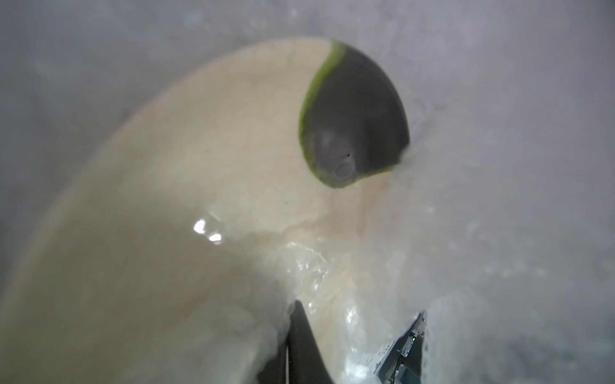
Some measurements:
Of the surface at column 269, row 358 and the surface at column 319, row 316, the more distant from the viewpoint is the surface at column 319, row 316.
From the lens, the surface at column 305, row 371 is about 6.0 centimeters away.
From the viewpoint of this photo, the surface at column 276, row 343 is 7.1 centimeters away.
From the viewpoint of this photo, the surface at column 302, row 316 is 8.2 centimeters away.
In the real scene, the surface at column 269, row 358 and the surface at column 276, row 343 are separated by 0.7 centimeters, point to point.
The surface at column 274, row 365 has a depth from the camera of 6.3 centimeters.
